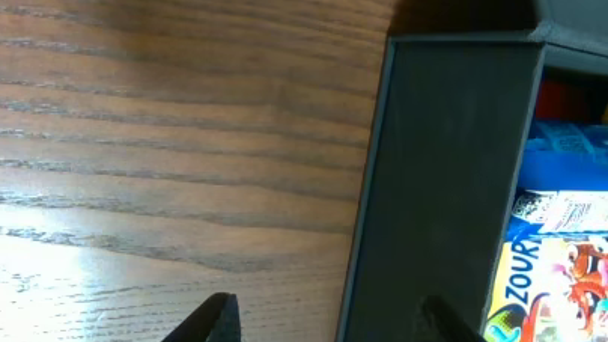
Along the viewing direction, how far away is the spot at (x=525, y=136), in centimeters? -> I'd say 13.8 cm.
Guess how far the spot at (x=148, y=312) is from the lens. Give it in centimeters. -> Maybe 19.7 cm.
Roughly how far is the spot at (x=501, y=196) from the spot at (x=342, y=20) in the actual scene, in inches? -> approx 3.8 in
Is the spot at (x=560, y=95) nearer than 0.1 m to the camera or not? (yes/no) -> no
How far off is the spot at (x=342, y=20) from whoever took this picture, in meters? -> Looks like 0.195 m.
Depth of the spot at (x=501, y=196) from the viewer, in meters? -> Close to 0.144 m.
